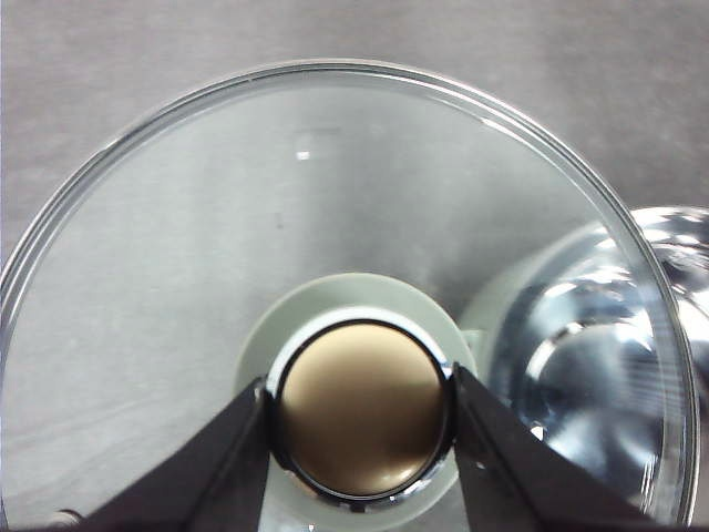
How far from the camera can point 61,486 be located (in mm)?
384

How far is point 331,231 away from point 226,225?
0.300 ft

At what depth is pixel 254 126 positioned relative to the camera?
0.461m

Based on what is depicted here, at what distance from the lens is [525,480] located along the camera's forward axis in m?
0.076

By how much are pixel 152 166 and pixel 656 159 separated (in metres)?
0.448

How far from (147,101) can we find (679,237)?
0.445 metres

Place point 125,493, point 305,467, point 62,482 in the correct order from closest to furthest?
1. point 125,493
2. point 305,467
3. point 62,482

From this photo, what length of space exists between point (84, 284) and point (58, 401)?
95 mm

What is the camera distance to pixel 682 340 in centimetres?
17.6

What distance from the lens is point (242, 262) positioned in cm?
43.0

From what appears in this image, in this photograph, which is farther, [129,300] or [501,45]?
[501,45]

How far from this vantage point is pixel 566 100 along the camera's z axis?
0.463 meters

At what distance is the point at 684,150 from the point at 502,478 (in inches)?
18.61

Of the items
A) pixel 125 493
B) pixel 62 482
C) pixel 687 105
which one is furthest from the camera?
pixel 687 105

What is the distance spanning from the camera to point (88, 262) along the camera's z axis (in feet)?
1.404

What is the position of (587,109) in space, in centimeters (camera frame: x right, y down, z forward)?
(19.9, -14.2, 46.1)

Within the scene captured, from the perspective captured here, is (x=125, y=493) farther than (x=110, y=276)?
No

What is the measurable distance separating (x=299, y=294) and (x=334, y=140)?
34.0 cm

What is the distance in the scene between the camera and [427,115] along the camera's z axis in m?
0.463

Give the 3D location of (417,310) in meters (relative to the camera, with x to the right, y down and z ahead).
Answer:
(0.013, 0.012, 0.132)

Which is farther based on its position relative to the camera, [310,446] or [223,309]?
[223,309]

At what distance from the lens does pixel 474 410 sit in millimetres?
97

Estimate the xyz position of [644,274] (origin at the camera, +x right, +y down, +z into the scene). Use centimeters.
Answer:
(10.1, 0.3, 18.5)
